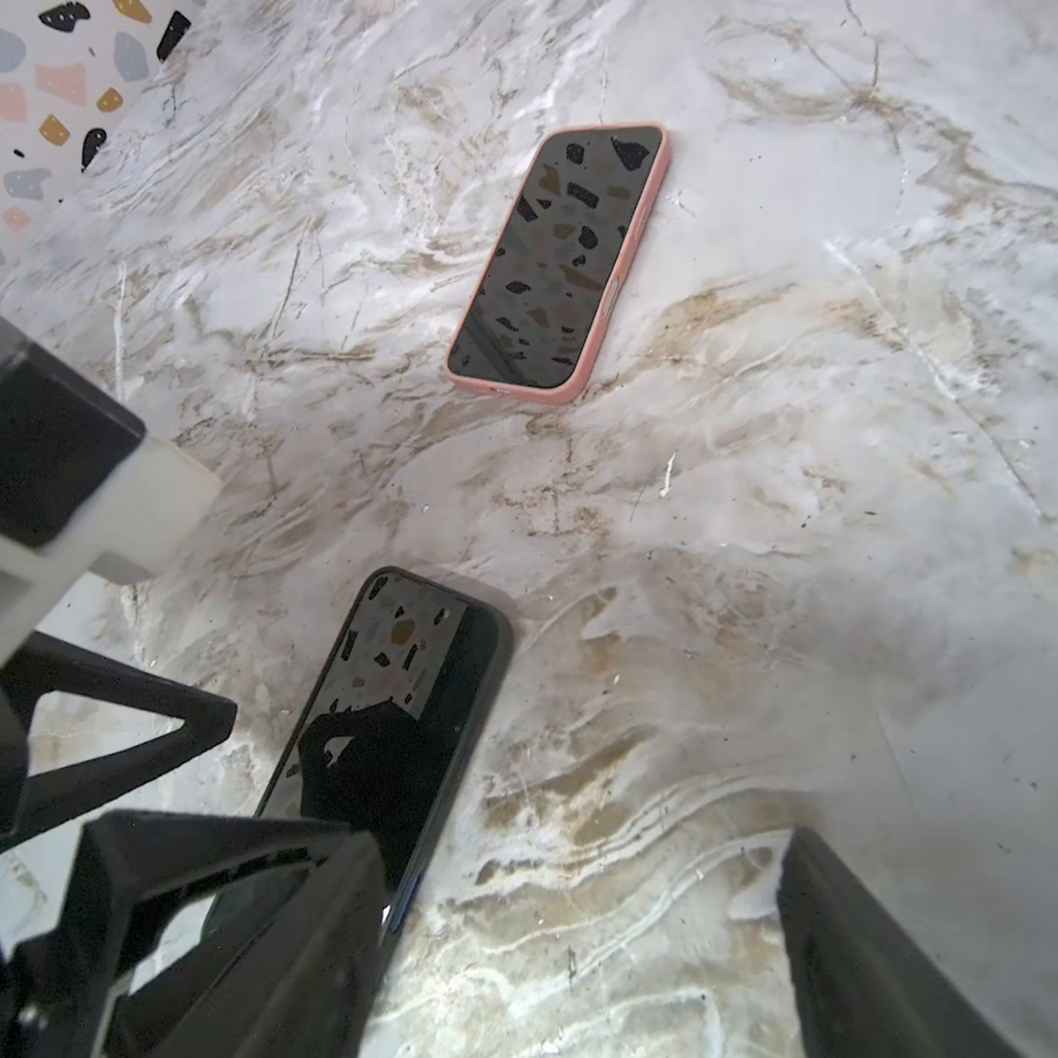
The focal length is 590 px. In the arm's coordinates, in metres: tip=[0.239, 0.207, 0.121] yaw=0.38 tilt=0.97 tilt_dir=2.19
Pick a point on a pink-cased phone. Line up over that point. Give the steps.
Pink-cased phone: at (560, 265)
Where the gripper would land: (691, 848)
Error right in the picture ~ -0.038 m
Error up in the picture ~ 0.232 m
Picture right, in the arm's axes = (cos(yaw), sin(yaw)) = (cos(0.38), sin(0.38)) = (0.929, 0.371)
Picture up, in the arm's axes = (-sin(yaw), cos(yaw)) = (-0.371, 0.929)
Move = error right * picture right + error up * picture up = -0.038 * (0.929, 0.371) + 0.232 * (-0.371, 0.929) = (-0.121, 0.201) m
Goal = tip + move = (0.239, 0.207) + (-0.121, 0.201) = (0.118, 0.408) m
Length of the move = sqrt((-0.121)**2 + 0.201**2) = 0.235 m
Lined up already (within 0.02 m)? 0.235 >= 0.02, so no
